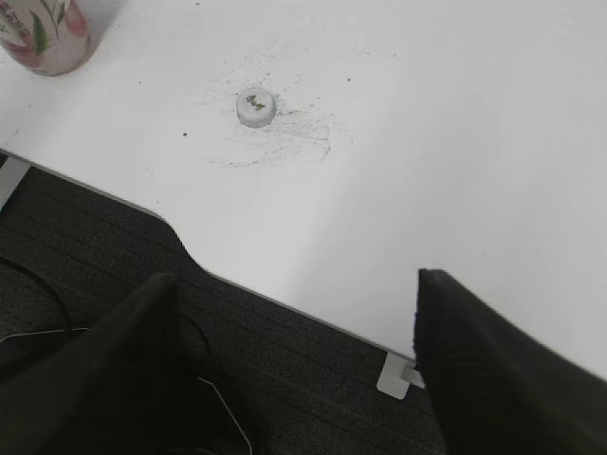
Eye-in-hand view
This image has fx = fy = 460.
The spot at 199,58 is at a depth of 38.4cm.
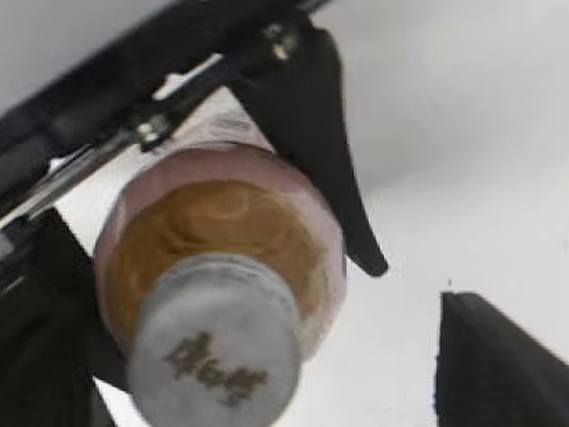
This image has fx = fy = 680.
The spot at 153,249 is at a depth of 14.3cm.
